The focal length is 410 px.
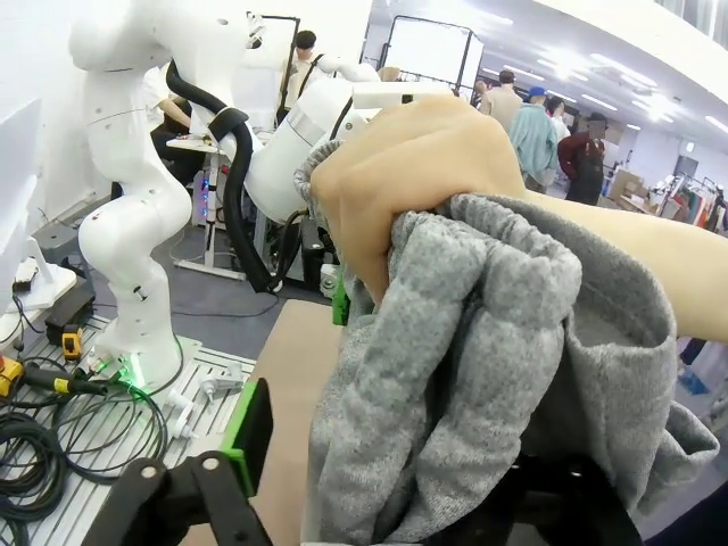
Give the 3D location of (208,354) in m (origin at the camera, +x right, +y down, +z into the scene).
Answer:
(-0.342, 0.155, 0.853)

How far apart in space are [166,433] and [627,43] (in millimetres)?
5244

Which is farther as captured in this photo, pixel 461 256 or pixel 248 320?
pixel 248 320

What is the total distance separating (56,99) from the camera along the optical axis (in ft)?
6.85

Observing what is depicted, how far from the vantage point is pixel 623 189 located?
5.19 metres

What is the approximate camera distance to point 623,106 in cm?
470.8

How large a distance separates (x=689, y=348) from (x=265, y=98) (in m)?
3.58

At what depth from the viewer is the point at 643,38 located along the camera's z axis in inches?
124.54

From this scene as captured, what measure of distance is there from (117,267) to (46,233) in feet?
5.81

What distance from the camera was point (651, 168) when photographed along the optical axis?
16.125ft

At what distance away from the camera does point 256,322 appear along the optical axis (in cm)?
232.4

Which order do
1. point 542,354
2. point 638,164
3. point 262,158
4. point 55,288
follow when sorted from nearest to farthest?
point 542,354 → point 262,158 → point 55,288 → point 638,164

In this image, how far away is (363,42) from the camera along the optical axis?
3554mm

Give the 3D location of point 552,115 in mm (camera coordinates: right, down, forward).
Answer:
(1880, -1688, 3592)

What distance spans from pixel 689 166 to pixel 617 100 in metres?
1.53

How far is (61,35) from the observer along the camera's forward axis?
1.87 m

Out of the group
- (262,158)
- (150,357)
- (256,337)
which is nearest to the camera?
(262,158)

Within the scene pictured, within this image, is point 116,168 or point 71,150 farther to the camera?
point 71,150

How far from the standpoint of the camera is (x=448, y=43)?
13.181ft

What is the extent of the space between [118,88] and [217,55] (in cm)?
25.9

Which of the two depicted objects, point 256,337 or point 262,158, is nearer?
point 262,158

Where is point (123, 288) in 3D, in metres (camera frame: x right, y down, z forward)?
(-0.409, 0.007, 0.617)

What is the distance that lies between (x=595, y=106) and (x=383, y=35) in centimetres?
313.6
